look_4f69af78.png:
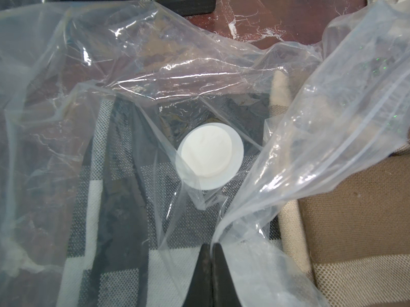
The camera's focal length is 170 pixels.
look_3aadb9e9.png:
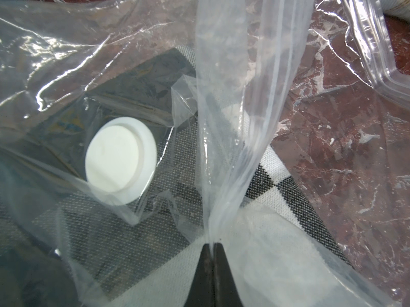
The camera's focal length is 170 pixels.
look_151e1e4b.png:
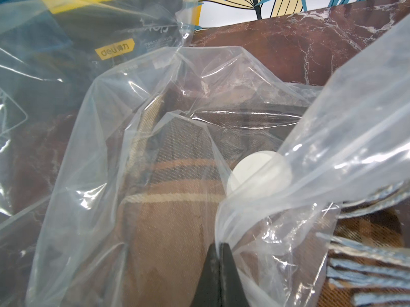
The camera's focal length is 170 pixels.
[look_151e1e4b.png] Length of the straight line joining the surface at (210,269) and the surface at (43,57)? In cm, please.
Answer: About 30.4 cm, straight-line.
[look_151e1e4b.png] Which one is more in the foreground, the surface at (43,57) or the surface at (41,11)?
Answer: the surface at (41,11)
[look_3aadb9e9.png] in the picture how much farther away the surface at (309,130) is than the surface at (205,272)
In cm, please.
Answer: The surface at (309,130) is 10.4 cm farther back.
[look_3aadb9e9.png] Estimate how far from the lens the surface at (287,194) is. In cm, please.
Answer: It's about 14.5 cm away.
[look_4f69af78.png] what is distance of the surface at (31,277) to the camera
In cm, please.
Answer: Somewhere near 16.4 cm.
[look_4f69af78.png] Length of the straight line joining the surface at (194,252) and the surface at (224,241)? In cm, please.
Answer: Roughly 3.0 cm in a straight line.
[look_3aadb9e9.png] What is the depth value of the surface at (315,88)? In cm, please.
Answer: Roughly 19.1 cm.
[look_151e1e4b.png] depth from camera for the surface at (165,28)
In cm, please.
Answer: It's about 24.5 cm away.
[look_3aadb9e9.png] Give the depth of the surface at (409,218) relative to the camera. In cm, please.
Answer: About 15.2 cm from the camera.
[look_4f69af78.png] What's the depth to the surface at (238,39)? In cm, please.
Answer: Approximately 26.8 cm.
